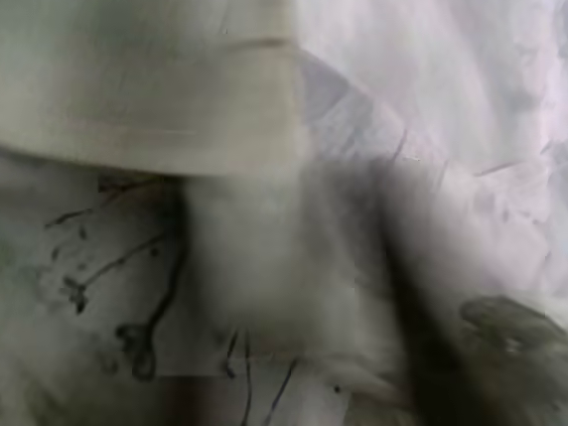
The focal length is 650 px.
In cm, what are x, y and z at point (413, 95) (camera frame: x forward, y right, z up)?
(17.3, 3.4, 3.1)

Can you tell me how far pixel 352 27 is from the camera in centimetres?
16.6

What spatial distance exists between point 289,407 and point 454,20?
130 millimetres

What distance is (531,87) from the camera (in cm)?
20.0

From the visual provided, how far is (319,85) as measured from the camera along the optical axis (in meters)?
0.154

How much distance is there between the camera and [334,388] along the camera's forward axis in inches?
4.93

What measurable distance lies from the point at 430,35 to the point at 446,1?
1.4 cm

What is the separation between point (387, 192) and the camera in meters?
0.154

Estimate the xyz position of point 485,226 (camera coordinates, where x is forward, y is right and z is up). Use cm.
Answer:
(16.5, 5.0, -0.4)

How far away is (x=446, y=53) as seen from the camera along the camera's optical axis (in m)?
0.182

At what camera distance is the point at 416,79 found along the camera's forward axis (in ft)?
0.573

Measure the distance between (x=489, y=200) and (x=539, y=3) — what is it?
0.260ft

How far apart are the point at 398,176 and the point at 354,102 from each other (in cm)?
2.1

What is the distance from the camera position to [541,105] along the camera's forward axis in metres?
0.201

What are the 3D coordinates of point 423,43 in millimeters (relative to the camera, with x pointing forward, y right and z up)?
(178, 38, 46)

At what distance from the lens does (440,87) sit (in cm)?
17.9
